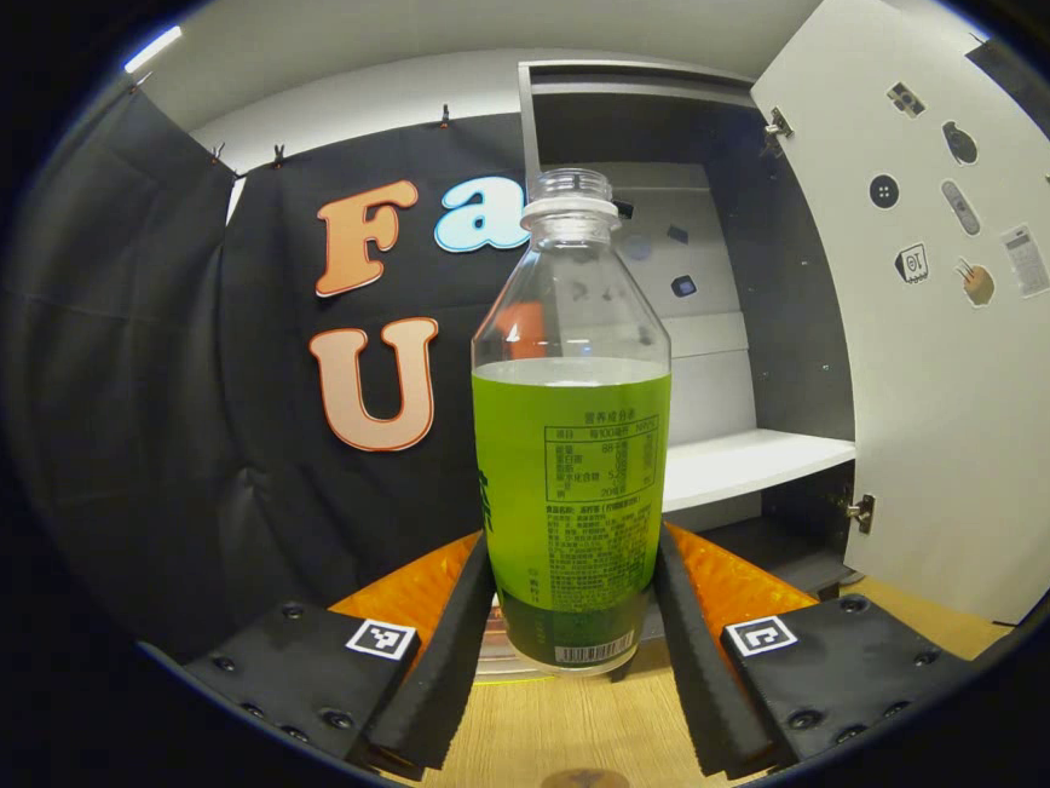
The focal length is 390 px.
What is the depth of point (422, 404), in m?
0.728
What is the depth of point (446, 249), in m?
0.774
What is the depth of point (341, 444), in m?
0.714
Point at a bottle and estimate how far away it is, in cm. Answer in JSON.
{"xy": [570, 344], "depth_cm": 9.7}
